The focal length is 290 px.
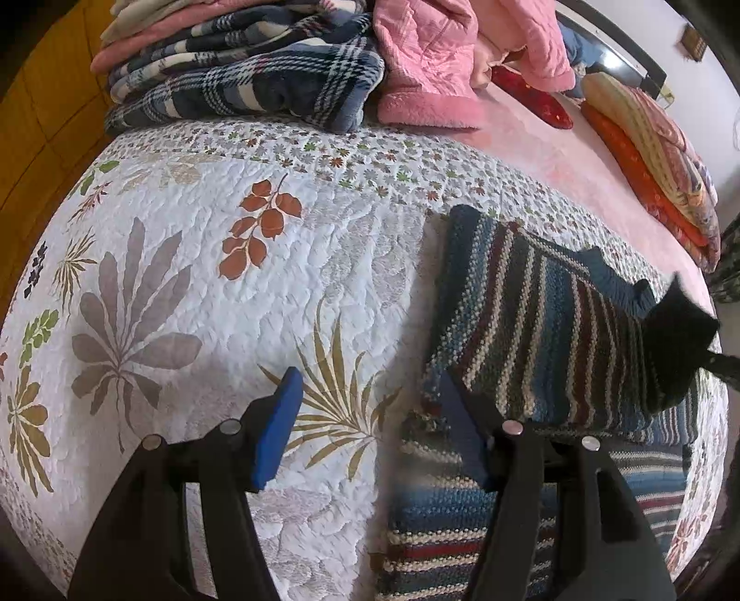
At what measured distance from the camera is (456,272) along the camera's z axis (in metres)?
0.204

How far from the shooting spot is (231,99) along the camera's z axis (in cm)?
23.4

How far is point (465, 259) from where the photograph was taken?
0.206 meters

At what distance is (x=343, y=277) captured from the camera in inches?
8.19

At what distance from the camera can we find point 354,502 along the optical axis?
0.146 m

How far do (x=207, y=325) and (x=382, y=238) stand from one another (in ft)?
0.493

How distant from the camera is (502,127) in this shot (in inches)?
14.92

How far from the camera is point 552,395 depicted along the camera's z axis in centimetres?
16.7

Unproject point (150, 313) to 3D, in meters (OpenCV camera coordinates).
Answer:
(-0.170, 0.006, 0.170)

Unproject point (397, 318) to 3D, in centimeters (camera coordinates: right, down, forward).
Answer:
(1.9, 0.9, 20.4)

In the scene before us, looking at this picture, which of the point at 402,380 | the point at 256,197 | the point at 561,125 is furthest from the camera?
the point at 561,125

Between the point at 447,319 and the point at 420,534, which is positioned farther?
the point at 447,319

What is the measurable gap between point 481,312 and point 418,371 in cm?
6.0

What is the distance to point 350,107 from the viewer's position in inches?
9.68

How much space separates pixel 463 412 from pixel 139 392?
20.5 cm

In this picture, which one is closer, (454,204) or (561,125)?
(454,204)

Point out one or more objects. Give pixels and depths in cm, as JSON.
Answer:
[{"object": "quilted bed", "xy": [208, 287], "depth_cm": 18.6}]

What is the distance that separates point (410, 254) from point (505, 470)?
0.185 m
